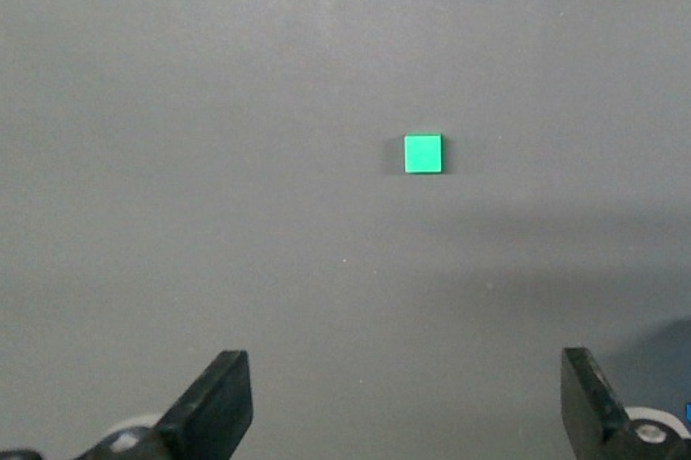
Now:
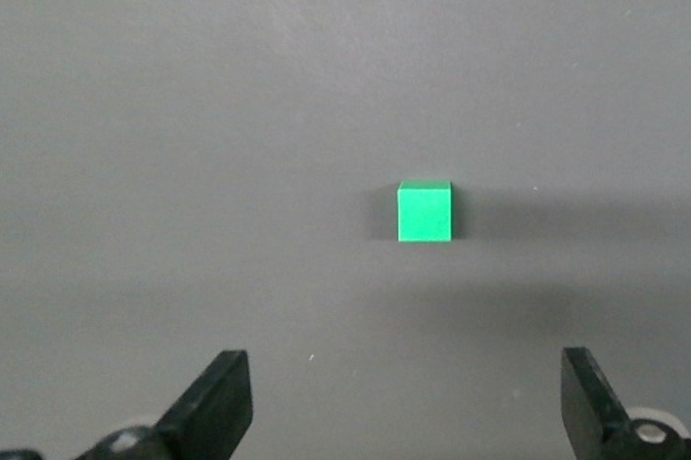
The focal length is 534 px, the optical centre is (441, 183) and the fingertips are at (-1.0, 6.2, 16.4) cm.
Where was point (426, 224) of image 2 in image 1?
[424, 160]
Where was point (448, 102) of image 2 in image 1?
[438, 77]
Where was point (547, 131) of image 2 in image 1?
[507, 97]
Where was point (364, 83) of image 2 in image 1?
[380, 65]
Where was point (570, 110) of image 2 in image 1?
[523, 82]
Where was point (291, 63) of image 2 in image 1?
[330, 52]
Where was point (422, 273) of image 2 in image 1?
[422, 197]
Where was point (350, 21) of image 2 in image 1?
[370, 22]
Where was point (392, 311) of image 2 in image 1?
[401, 224]
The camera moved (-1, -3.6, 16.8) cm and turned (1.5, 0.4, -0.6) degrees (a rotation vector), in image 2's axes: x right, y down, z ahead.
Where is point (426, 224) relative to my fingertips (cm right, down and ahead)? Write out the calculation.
In image 1: (424, 160)
Lens distortion: small
With the camera's turn undone = (424, 160) rotated by (-1.5, -0.4, 0.6) degrees = (420, 174)
Parallax in y = 174 − 224 = -50 px
Pixels from centre = 174 − 183 = -9 px
Depth = (focal length × move down − pixels from centre × move ahead) / parallax = (534 × (-3.6) − (-9) × 16.8) / (-50) = (-1922.4 − (-151.2)) / (-50) = -1771.2 / (-50) = 35.4 cm
Right of the camera = (x − centre x) × depth / focal length = (426 − 441) × 35.4 / 534 = -1.0 cm
Down from the camera = (y − centre y) × depth / focal length = (224 − 183) × 35.4 / 534 = 2.7 cm
Offset = (right, down, depth) − fingertips = (-1.0, 2.7, 35.4) − (-1.0, 6.2, 16.4) = (0.0, -3.5, 19.0) cm
Between the fingers? no
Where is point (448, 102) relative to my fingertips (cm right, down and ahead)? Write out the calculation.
In image 1: (438, 77)
Lens distortion: small, but the point shifts too little to triangulate reliably
Depth ≈ 37.0 cm
Right of the camera = (x − centre x) × depth / focal length = (448 − 441) × 37.0 / 534 = 0.5 cm
Down from the camera = (y − centre y) × depth / focal length = (102 − 183) × 37.0 / 534 = -5.6 cm
Offset = (right, down, depth) − fingertips = (0.5, -5.6, 37.0) − (-1.0, 6.2, 16.4) = (1.5, -11.8, 20.6) cm
Between the fingers? no
